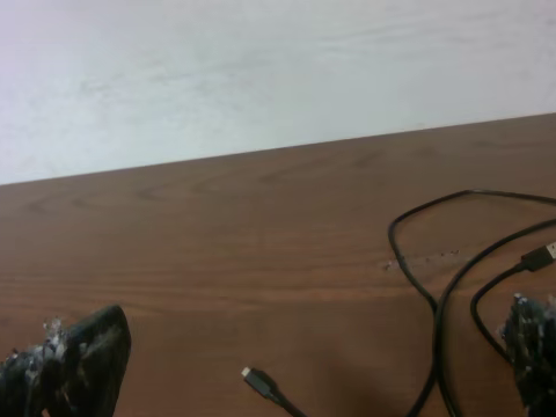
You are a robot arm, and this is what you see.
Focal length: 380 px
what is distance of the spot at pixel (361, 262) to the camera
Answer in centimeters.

roughly 35.6 centimeters

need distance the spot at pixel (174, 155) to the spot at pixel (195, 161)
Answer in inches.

roughly 1.5 inches

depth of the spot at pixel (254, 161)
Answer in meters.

roughly 0.600 meters

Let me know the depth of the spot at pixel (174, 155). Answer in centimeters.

roughly 65.6 centimeters

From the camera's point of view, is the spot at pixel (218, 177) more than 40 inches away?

no

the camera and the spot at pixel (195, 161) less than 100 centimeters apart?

yes

